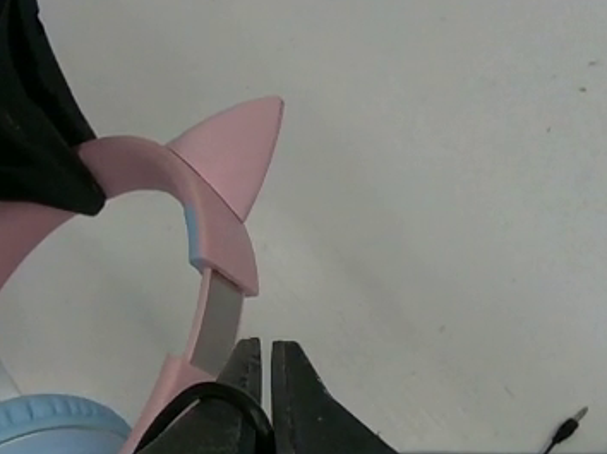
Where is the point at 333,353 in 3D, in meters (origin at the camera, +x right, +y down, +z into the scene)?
(0.021, 0.091, 0.482)

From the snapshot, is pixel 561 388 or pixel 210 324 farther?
pixel 561 388

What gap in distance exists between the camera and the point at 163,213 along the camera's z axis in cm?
53.0

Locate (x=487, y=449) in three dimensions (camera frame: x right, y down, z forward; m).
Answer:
(0.123, 0.150, 0.453)

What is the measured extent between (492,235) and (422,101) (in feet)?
0.41

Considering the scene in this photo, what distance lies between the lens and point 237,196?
24.1cm

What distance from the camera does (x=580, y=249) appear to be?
0.50 meters

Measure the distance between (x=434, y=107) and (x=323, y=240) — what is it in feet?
0.48

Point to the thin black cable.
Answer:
(263,441)

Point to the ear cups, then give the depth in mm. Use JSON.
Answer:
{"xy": [14, 437], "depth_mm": 193}

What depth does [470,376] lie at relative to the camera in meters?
0.47

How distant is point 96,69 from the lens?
58.4cm

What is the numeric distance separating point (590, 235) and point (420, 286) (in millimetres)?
131

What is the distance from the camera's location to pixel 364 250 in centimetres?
50.9

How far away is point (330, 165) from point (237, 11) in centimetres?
17.4

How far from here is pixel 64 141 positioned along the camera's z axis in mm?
257

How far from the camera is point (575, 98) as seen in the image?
547mm

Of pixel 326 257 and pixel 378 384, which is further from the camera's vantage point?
pixel 326 257

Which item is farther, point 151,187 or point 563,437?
point 563,437
